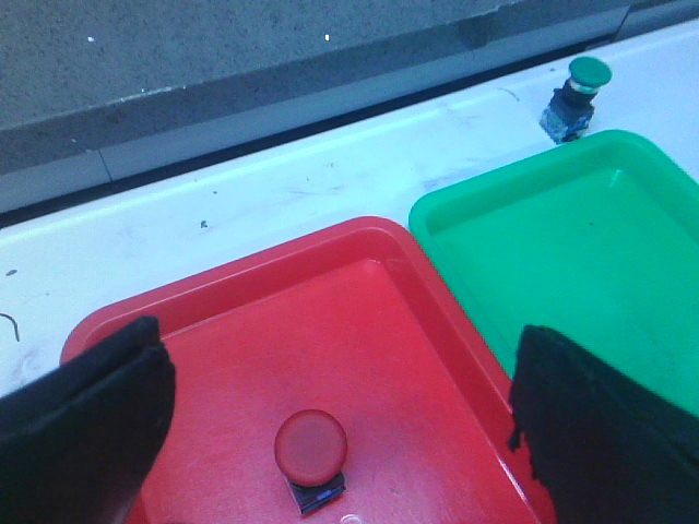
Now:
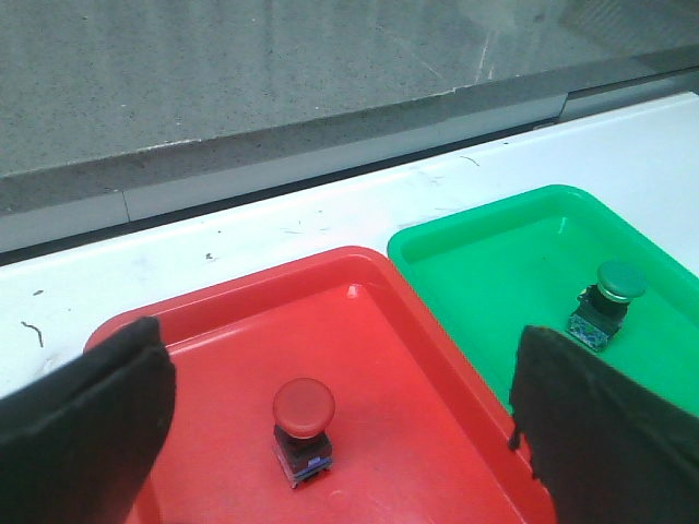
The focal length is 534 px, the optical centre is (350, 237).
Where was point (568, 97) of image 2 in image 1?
[630, 10]
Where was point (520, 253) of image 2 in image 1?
[564, 217]
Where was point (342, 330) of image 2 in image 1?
[356, 317]
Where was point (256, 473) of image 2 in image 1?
[259, 496]
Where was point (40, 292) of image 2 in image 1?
[14, 271]
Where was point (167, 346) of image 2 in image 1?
[163, 341]
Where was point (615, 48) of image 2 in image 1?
out of view
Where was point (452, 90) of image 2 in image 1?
[495, 8]
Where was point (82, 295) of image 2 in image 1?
[61, 274]
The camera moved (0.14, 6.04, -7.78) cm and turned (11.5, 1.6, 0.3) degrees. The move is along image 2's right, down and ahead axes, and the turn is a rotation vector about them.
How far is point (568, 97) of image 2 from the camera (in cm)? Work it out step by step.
Same point in image 1: (630, 10)
Lens distortion: small
Corrected for the turn = (630, 10) rotated by (-11.5, -1.6, -0.3) degrees = (594, 129)
Shift in y = 129 - 97 = 32 px
Pixels from centre = 129 - 237 = -108 px
Depth = (focal length * move down - pixels from centre * move ahead) / shift = (534 * 6.04 - (-108) * (-7.78)) / 32 = (3225.36 - 840.24) / 32 = 2385.12 / 32 = 74.5 cm
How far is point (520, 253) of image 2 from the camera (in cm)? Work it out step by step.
Same point in image 1: (564, 217)
Lens distortion: small
Corrected for the turn = (564, 217) rotated by (-11.5, -1.6, -0.3) degrees = (550, 324)
Shift in y = 324 - 253 = 71 px
Pixels from centre = 324 - 237 = 87 px
Depth = (focal length * move down - pixels from centre * move ahead) / shift = (534 * 6.04 - 87 * (-7.78)) / 71 = (3225.36 - (-676.86)) / 71 = 3902.22 / 71 = 55.0 cm
